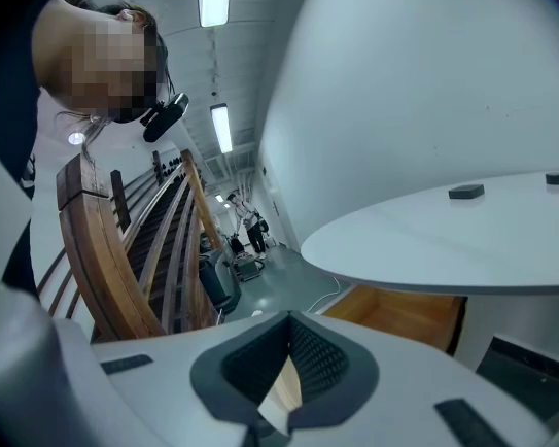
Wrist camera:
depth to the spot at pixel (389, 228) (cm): 25
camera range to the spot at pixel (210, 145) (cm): 274
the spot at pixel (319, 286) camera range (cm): 165
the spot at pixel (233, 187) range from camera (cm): 421
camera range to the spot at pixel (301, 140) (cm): 139
